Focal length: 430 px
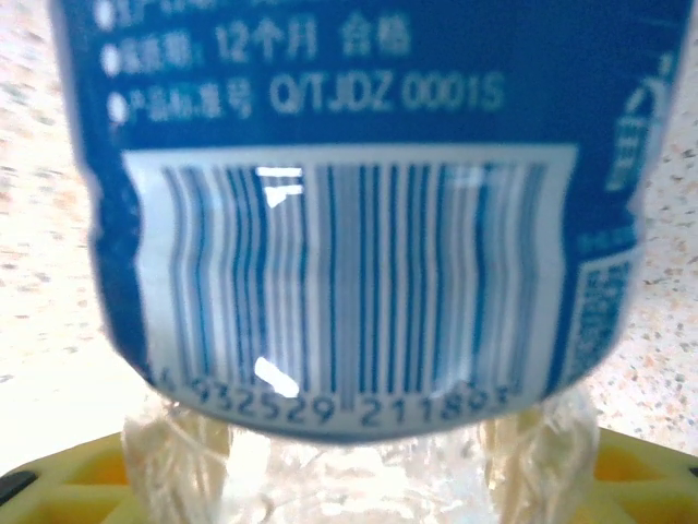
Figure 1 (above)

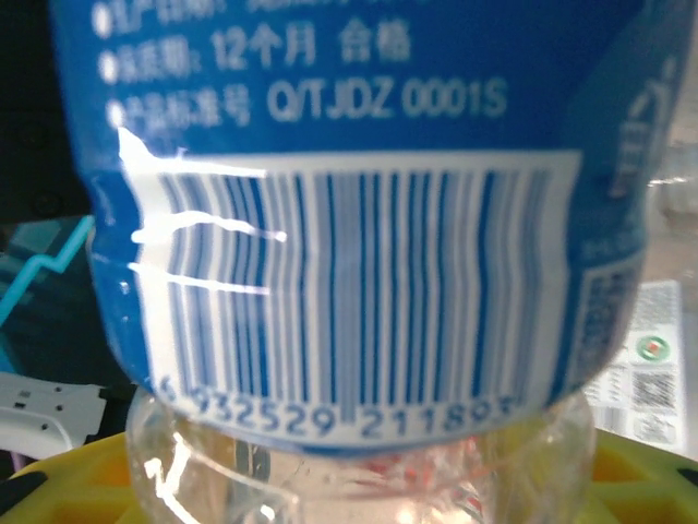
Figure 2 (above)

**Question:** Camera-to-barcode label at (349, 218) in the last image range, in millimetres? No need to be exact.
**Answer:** The depth is 55 mm.

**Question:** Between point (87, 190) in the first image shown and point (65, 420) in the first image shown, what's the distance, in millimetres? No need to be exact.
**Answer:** Just about 66 mm.

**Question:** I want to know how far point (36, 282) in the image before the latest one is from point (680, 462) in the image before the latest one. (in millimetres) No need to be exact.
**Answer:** 145 mm or so.

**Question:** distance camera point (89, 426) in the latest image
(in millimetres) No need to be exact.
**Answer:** 388 mm.

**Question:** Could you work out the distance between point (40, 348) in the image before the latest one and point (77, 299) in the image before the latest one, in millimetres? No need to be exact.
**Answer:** Just about 18 mm.

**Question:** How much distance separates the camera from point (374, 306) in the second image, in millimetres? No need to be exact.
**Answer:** Somewhere near 56 mm.

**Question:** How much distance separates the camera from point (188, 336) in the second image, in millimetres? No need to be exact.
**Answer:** Close to 61 mm.

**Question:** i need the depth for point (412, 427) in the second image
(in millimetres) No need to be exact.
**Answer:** 59 mm from the camera.

